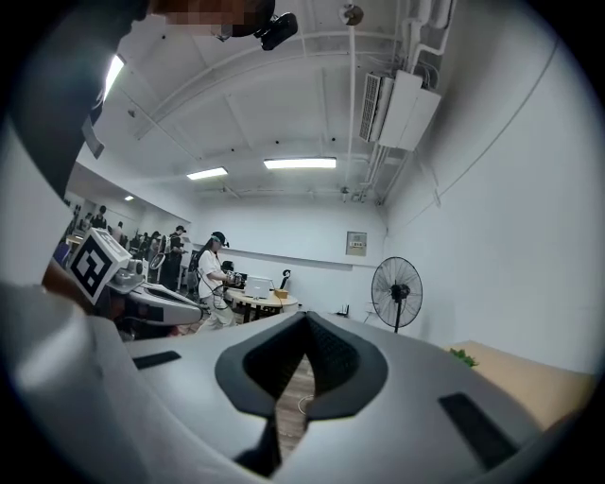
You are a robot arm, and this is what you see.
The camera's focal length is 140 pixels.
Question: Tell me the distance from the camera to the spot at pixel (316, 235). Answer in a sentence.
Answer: Relative to the camera, the spot at pixel (316, 235) sits at a depth of 3.08 m.

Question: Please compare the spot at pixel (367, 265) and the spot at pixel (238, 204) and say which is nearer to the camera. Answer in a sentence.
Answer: Between the spot at pixel (367, 265) and the spot at pixel (238, 204), the lens is nearest to the spot at pixel (367, 265).

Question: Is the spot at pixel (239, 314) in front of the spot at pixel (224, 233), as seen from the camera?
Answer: yes

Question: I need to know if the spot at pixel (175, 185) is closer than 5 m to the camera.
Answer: yes

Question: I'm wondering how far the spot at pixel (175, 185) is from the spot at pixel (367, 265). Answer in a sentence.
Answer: Between the spot at pixel (367, 265) and the spot at pixel (175, 185), the distance is 5.21 m.

